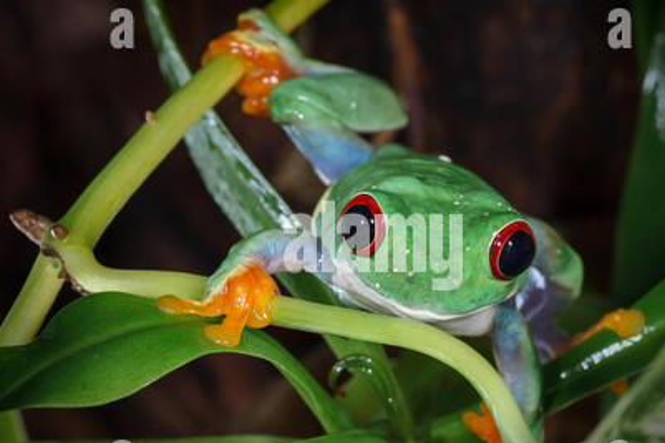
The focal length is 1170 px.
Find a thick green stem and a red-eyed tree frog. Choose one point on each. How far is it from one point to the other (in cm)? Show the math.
Thick green stem: at (329, 324), depth ~ 11.2 cm
Red-eyed tree frog: at (390, 226), depth ~ 11.6 cm
Difference in the image plane ~ 1.1 cm
Depth difference = 11.6 - 11.2 = 0.4 cm
Straight-line distance = sqrt(difference in the image plane**2 + depth difference**2) = sqrt(1.1**2 + 0.4**2) = 1.2 cm
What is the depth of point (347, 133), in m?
0.147
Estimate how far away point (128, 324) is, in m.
0.114
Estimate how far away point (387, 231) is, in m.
0.116
